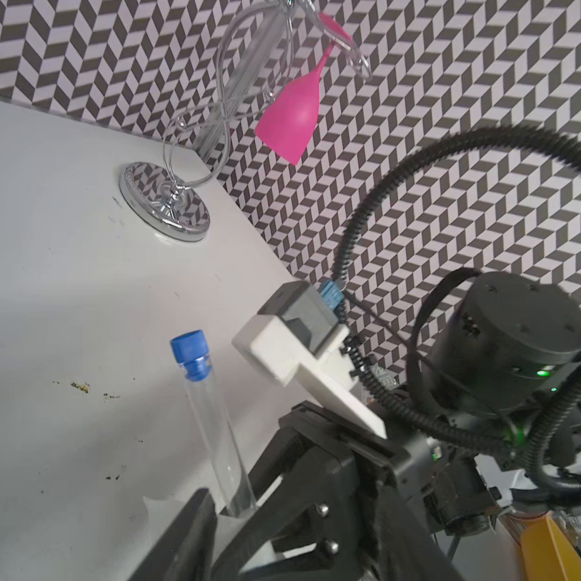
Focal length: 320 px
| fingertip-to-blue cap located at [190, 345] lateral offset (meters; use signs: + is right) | -0.041 |
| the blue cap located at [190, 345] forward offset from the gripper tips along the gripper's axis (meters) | 0.064 |
